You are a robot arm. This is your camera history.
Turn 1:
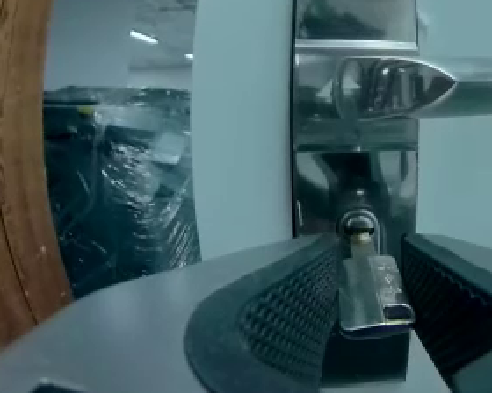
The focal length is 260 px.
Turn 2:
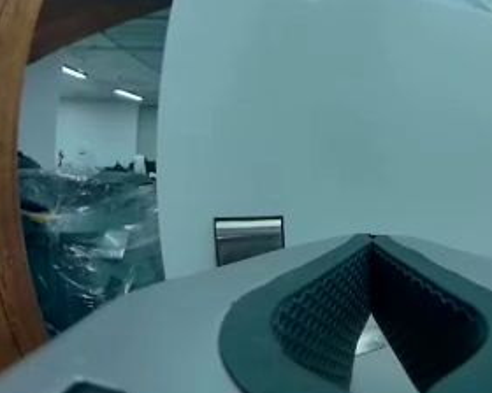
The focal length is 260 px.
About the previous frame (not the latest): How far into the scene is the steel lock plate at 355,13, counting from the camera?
The steel lock plate at 355,13 sits about 101 mm away.
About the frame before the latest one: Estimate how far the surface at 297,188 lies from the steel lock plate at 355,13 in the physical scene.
Around 95 mm, point to point.
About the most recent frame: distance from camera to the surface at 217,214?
286 mm from the camera.
